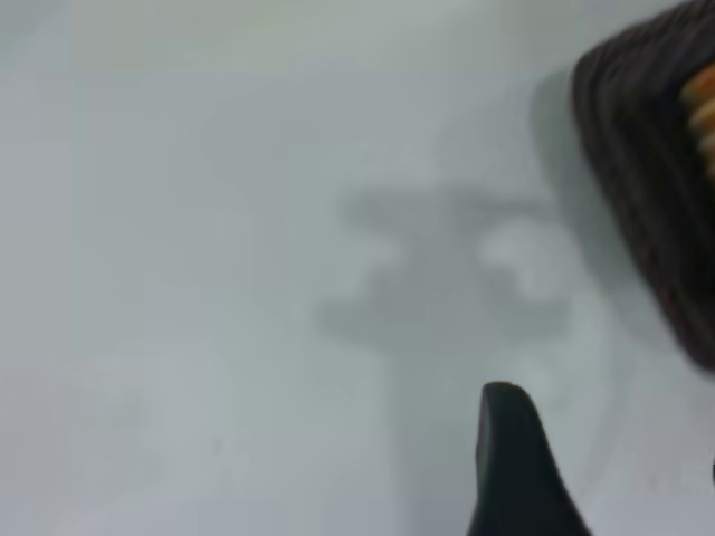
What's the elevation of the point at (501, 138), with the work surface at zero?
0 mm
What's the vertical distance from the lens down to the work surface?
466 mm
